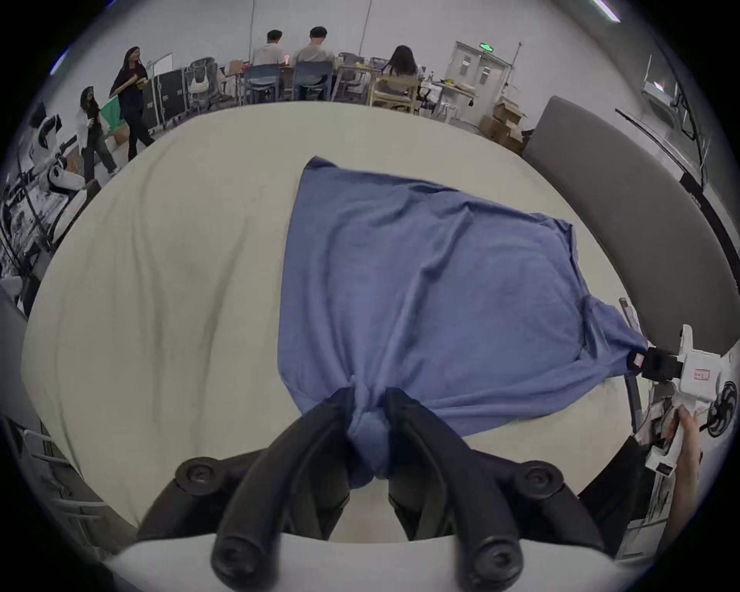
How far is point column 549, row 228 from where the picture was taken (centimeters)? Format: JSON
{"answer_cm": 38.6}
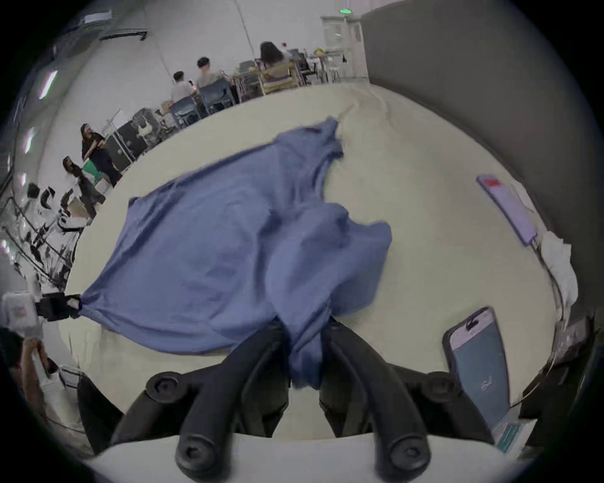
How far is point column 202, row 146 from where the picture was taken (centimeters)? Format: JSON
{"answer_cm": 54.4}
